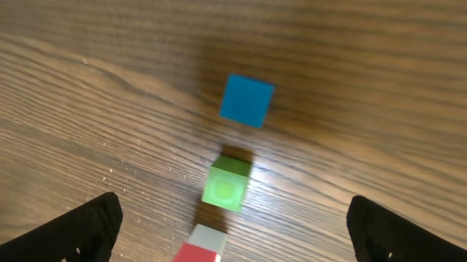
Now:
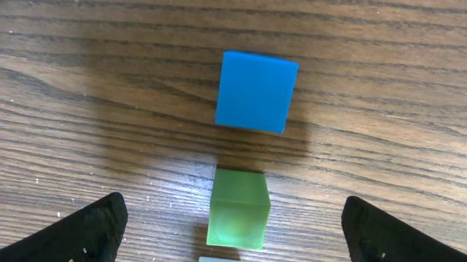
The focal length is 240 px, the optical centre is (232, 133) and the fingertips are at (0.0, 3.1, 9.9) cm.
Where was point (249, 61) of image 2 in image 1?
[243, 82]
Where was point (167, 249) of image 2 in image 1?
[175, 213]
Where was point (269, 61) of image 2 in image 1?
[255, 84]
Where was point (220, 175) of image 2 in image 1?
[221, 158]
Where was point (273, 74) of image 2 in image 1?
[257, 92]
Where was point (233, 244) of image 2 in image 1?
[220, 204]
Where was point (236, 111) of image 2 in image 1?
[232, 111]
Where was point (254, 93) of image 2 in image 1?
[244, 102]
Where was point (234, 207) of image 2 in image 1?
[224, 174]
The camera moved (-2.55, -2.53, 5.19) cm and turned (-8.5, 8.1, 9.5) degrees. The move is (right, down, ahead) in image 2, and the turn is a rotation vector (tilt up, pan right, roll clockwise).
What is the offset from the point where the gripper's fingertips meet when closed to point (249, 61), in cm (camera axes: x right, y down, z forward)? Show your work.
Same point in image 1: (243, 82)
Lens distortion: small
Corrected for the turn = (243, 82) rotated by (8.5, -8.1, -9.5) degrees = (197, 45)
Disparity in x = 197 − 249 = -52 px
Pixels from centre = 197 − 232 = -35 px
Depth = (focal length × move right − pixels from centre × move ahead) / disparity = (240 × (-2.55) − (-35) × 5.19) / (-52) = (-612 − (-181.65)) / (-52) = -430.35 / (-52) = 8.3 cm
Right of the camera = (x − centre x) × depth / focal length = (249 − 232) × 8.3 / 240 = 0.6 cm
Down from the camera = (y − centre y) × depth / focal length = (61 − 133) × 8.3 / 240 = -2.5 cm
Offset = (right, down, depth) − fingertips = (0.6, -2.5, 8.3) − (0.0, 3.1, 9.9) = (0.6, -5.6, -1.6) cm
Would the fingertips close on that exact spot? no
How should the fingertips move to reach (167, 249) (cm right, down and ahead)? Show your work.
Same point in image 1: (175, 213)
Lens distortion: small
Corrected for the turn = (175, 213) rotated by (8.5, -8.1, -9.5) degrees = (152, 188)
Disparity in y = 188 − 249 = -61 px
Pixels from centre = 188 − 133 = 55 px
Depth = (focal length × move down − pixels from centre × move ahead) / disparity = (240 × (-2.53) − 55 × 5.19) / (-61) = (-607.2 − 285.45) / (-61) = -892.65 / (-61) = 14.6 cm
Right of the camera ≈ -4.0 cm
Down from the camera ≈ 7.2 cm
Offset = (right, down, depth) − fingertips = (-4.0, 7.2, 14.6) − (0.0, 3.1, 9.9) = (-4.0, 4.1, 4.7) cm
Would the fingertips close on that exact spot? no
